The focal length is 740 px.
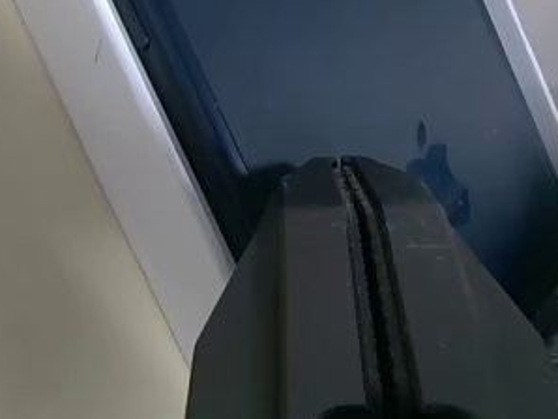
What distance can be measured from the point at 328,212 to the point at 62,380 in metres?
0.044

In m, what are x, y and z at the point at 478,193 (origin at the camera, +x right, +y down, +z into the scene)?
(0.034, -0.003, 0.126)

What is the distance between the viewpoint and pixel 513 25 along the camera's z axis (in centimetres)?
14.2

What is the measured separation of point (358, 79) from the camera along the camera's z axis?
114 millimetres

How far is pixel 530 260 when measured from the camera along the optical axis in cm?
13.3

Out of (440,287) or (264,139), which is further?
(264,139)

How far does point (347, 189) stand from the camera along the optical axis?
9.1 centimetres

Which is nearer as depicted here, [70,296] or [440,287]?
[440,287]

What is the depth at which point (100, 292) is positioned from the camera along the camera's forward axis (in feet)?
0.345

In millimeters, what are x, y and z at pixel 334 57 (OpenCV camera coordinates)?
(8, -23, 111)

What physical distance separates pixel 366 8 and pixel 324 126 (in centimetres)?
2.4

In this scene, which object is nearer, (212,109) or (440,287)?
(440,287)

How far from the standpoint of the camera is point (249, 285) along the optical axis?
0.240 feet

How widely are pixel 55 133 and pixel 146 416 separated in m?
0.042

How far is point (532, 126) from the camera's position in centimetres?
14.2

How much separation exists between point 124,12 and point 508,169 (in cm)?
7.5

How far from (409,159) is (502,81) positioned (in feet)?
0.111

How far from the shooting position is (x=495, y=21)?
0.139m

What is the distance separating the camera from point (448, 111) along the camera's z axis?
126 mm

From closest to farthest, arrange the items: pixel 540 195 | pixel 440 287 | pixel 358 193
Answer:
pixel 440 287 → pixel 358 193 → pixel 540 195

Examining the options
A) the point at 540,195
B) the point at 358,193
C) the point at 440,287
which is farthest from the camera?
the point at 540,195

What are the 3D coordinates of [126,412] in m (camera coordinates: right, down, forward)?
(-0.021, 0.028, 0.105)

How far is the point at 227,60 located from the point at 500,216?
0.059m
